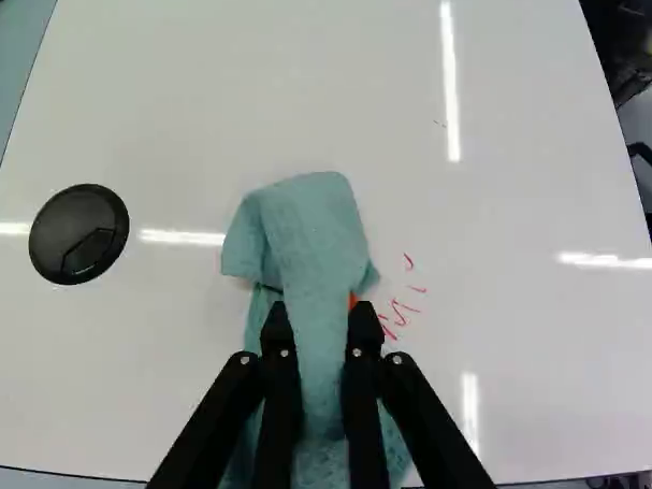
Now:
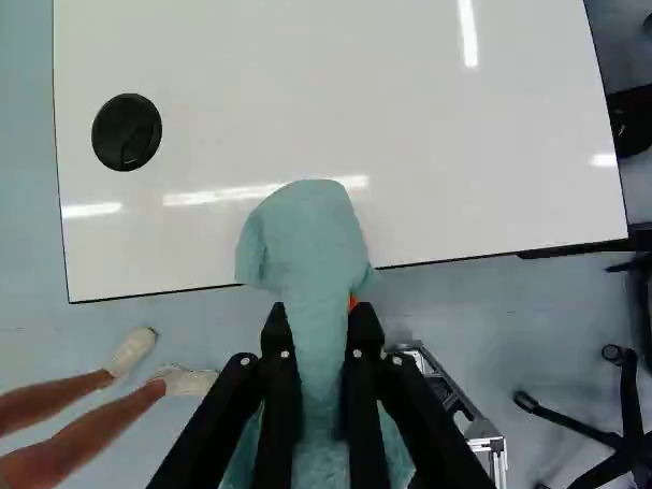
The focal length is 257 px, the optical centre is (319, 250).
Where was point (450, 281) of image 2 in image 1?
hidden
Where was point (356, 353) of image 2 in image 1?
on the gripper
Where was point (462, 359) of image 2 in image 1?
hidden
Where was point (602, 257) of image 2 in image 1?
hidden
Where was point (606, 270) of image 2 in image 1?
hidden
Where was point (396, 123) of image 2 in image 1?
[433, 290]
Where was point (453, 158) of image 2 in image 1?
[502, 348]
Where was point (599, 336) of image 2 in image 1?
hidden
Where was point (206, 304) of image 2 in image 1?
hidden
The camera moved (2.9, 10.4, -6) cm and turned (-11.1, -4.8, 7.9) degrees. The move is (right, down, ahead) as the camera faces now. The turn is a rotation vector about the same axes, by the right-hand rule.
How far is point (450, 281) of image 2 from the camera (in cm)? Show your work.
In image 1: hidden, so can't triangulate
Depth by eye ≈ 101.1 cm
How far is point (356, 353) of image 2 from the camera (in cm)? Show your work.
In image 1: it moves with the camera, so can't triangulate
Depth by eye ≈ 12.9 cm
